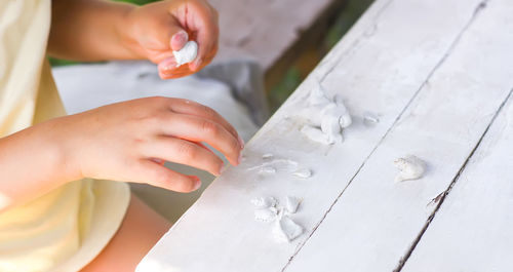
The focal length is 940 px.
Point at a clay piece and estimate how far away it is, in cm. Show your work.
Pixel: (324, 117)
Edges: (314, 88), (333, 143)
Size in pixels = sqrt((333 - 314)^2 + (143 - 88)^2) = 58 px
True size: about 3.6 cm
Depth = focal length * true size / size in pixels = 940 * 3.6 / 58 = 58.3 cm
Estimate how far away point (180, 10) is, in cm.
67.7
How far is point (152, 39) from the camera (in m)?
0.688
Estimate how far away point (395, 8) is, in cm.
70.3
